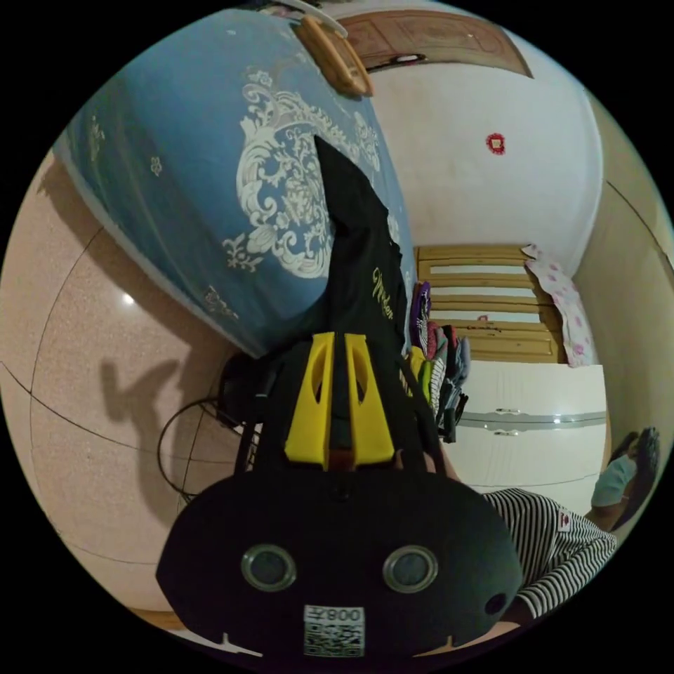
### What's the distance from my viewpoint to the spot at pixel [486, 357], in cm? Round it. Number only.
175

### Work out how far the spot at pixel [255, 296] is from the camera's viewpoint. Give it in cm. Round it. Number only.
30

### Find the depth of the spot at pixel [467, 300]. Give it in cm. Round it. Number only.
215

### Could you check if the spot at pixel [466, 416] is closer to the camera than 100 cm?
nope

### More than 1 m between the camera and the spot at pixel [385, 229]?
nope

